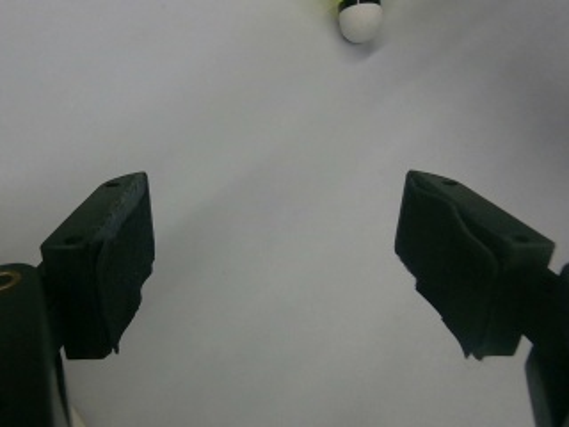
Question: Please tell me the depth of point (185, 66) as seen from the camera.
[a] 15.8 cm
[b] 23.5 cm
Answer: b

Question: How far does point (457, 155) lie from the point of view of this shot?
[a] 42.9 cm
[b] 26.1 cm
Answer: b

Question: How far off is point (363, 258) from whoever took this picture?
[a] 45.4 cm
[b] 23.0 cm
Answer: b

